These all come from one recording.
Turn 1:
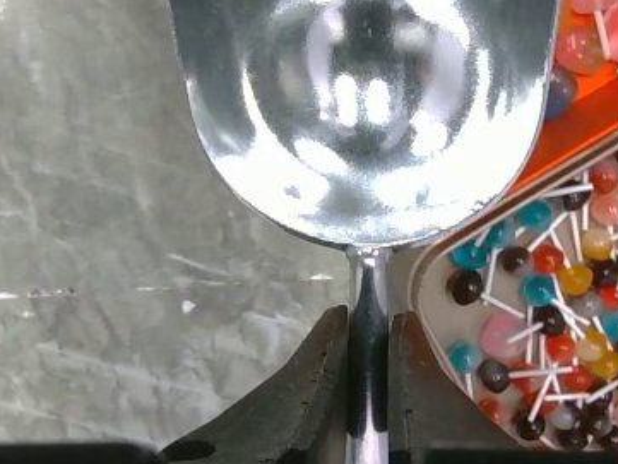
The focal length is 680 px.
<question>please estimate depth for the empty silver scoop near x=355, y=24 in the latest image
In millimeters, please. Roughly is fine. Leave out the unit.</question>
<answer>105</answer>
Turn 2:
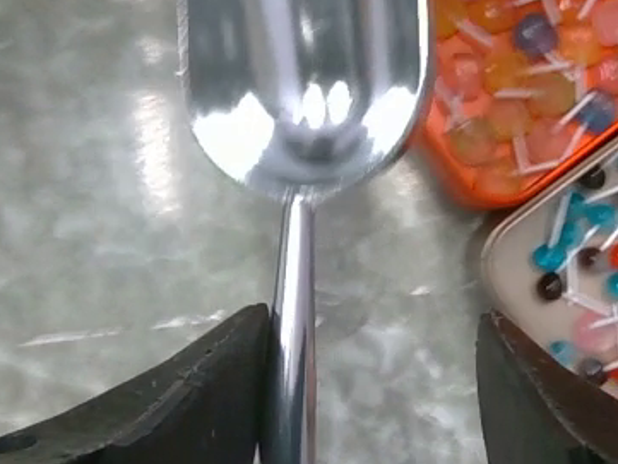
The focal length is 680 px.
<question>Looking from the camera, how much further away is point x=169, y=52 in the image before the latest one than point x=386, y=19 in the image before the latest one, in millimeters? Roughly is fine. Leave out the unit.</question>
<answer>157</answer>
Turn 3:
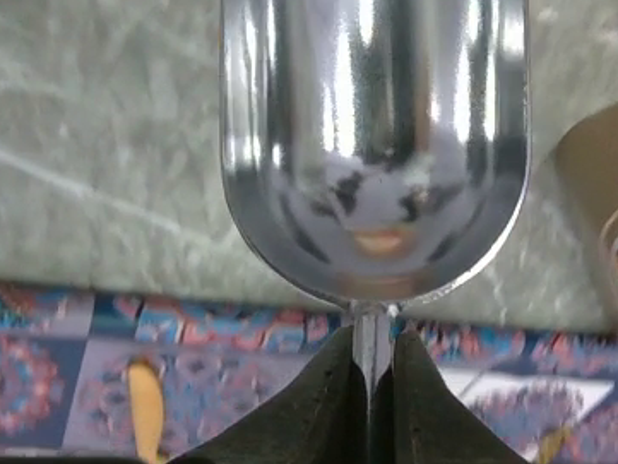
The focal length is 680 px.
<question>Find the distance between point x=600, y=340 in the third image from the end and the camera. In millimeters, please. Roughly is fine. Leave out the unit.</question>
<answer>304</answer>
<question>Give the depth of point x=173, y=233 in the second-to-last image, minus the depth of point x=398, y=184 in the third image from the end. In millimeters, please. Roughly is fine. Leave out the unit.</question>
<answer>234</answer>
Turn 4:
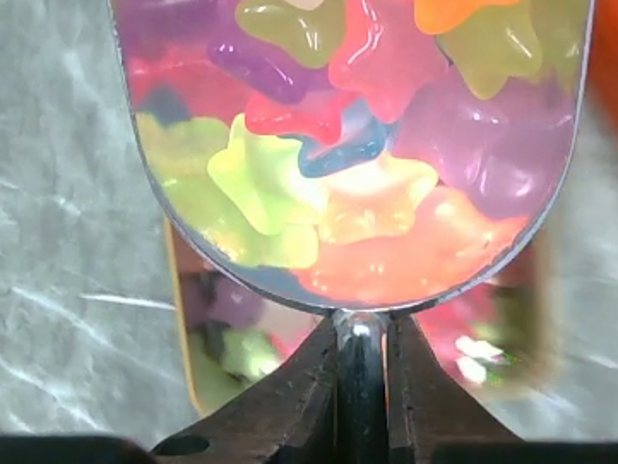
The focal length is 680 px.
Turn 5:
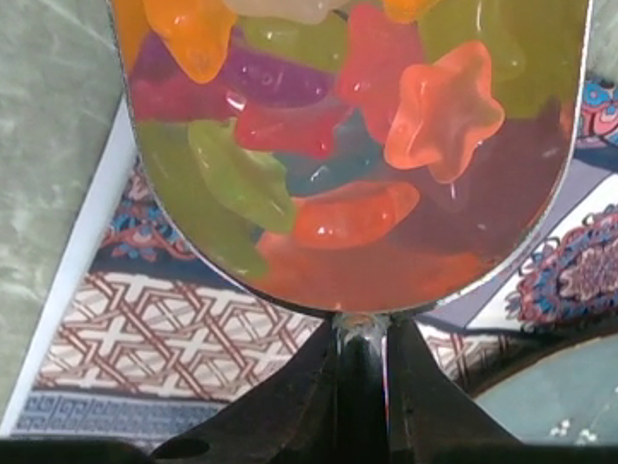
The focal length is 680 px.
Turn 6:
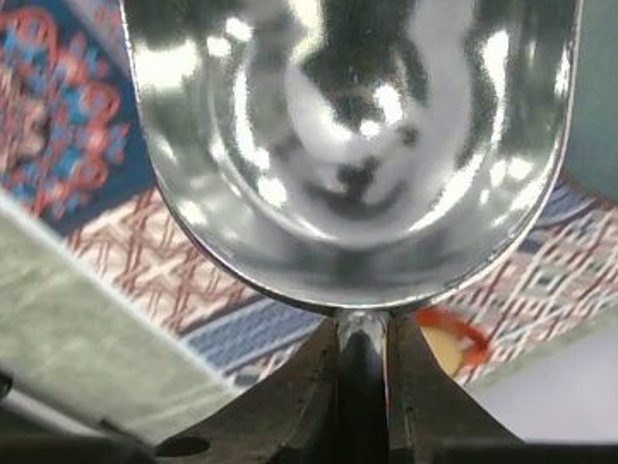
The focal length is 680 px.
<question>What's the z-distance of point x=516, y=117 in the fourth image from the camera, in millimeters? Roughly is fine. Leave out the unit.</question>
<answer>108</answer>
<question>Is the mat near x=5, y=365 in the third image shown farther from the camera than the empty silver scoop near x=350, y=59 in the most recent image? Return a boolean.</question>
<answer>True</answer>
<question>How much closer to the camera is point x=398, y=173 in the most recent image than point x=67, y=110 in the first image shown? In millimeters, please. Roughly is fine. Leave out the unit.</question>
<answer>151</answer>
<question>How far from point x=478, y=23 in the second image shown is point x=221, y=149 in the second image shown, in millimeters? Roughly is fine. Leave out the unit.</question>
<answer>221</answer>
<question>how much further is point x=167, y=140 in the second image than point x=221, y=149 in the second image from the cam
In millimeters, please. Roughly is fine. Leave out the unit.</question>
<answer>196</answer>
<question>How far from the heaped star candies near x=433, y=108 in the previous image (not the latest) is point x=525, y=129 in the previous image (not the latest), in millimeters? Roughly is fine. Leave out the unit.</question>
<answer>14</answer>
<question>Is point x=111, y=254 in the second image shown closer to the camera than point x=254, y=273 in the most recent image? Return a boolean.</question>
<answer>False</answer>
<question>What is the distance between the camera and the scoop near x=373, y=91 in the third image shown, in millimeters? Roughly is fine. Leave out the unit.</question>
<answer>120</answer>
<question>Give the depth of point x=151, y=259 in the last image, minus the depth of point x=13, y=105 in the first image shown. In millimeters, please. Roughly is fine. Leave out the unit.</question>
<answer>75</answer>
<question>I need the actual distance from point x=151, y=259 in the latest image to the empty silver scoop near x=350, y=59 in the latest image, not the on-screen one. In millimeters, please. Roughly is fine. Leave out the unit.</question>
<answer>246</answer>
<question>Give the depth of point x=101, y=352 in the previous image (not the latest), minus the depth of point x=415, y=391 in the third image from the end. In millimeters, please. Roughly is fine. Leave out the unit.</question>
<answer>216</answer>
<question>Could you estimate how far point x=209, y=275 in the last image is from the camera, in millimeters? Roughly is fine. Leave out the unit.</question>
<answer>348</answer>
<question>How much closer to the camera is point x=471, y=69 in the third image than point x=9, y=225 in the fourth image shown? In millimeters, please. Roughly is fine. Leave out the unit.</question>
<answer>141</answer>
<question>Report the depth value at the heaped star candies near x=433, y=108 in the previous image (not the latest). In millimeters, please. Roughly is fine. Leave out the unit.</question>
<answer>103</answer>
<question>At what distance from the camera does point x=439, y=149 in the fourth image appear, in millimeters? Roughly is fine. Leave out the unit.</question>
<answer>109</answer>
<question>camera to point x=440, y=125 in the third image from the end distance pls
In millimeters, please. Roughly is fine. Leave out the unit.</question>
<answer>108</answer>
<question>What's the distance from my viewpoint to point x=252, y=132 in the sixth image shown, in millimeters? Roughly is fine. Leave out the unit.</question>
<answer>113</answer>
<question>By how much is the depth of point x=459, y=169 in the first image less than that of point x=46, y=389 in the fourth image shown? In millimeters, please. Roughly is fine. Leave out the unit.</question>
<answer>152</answer>
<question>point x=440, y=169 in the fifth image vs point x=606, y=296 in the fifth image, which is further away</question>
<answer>point x=606, y=296 in the fifth image</answer>
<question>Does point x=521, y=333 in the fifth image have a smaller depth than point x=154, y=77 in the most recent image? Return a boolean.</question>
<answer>False</answer>
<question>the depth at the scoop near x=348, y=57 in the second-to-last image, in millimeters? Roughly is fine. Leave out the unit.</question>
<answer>103</answer>
